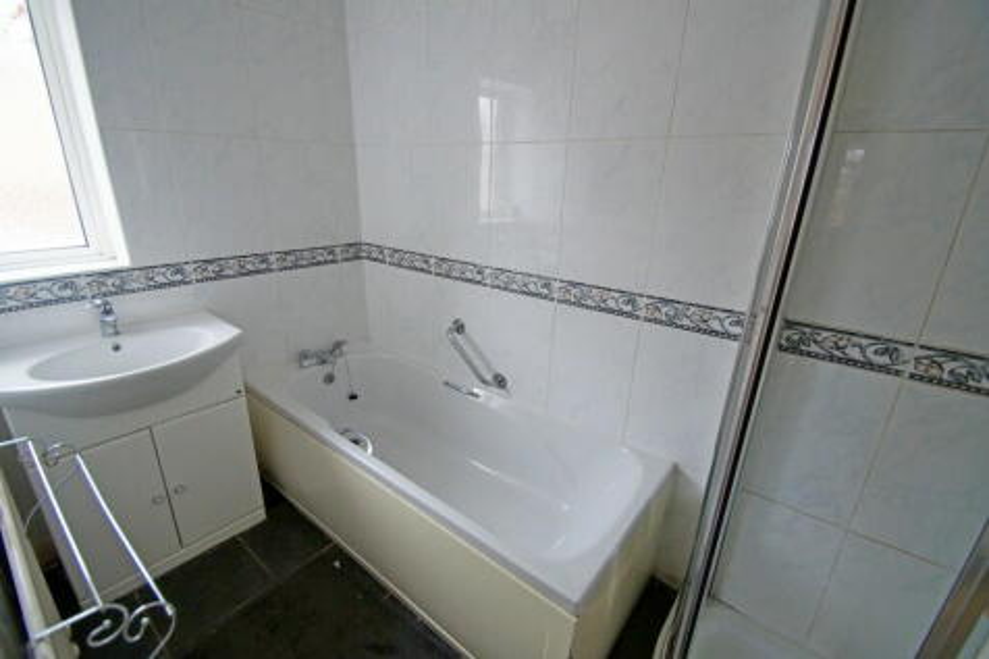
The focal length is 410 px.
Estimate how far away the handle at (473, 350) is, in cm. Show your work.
Edge pixels: (451, 321), (505, 391)
Real size ≈ 38.3 cm
Size in the image = √((505 - 451)² + (391 - 321)²) = 88 px
Distance = focal length × real size / size in the image = 410 × 38.3 / 88 = 178.4 cm
